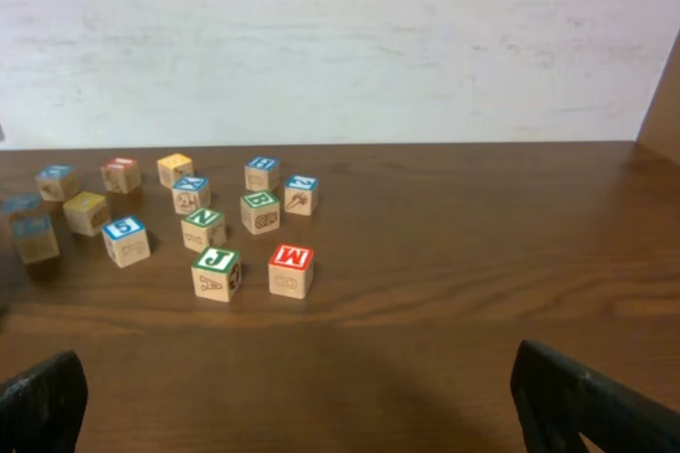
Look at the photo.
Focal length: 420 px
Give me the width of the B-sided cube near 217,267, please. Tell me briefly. Approximately 4.1cm.
